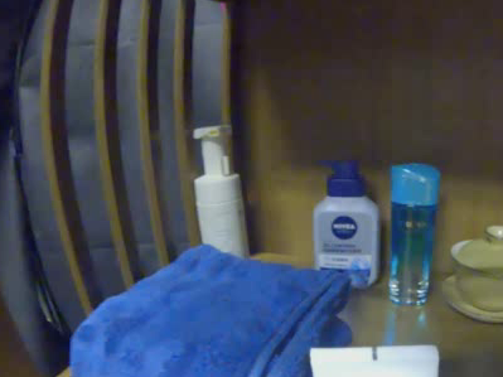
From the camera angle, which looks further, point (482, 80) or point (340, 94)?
point (340, 94)

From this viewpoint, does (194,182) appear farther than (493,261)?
Yes

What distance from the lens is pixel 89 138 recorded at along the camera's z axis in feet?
1.812

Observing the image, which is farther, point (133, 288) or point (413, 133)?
point (413, 133)

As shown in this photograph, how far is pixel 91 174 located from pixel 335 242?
37.5 centimetres

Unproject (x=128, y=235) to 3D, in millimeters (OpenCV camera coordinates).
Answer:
(-100, 36, 328)

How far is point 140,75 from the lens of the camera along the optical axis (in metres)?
0.332

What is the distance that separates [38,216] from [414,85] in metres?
0.538

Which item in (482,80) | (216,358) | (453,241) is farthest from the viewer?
(453,241)

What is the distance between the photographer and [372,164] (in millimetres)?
398

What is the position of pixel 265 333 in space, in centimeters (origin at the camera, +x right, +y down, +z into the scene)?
(0.5, 9.0, 21.4)

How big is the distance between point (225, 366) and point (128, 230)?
0.571 ft

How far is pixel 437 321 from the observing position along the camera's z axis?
292mm

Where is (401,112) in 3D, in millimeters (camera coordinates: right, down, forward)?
(134, -88, 373)

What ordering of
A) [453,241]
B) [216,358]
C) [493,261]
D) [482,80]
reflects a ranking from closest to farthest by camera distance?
[216,358]
[493,261]
[482,80]
[453,241]

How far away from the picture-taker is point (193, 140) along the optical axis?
39.9 cm

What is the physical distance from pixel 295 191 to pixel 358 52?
181 mm

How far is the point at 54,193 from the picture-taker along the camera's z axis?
10.64 inches

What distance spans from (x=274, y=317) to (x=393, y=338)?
114 mm

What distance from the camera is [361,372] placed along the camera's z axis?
0.101 meters

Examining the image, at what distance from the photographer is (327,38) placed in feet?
1.295

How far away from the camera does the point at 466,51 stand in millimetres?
329

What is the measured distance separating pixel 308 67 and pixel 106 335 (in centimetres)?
33.1
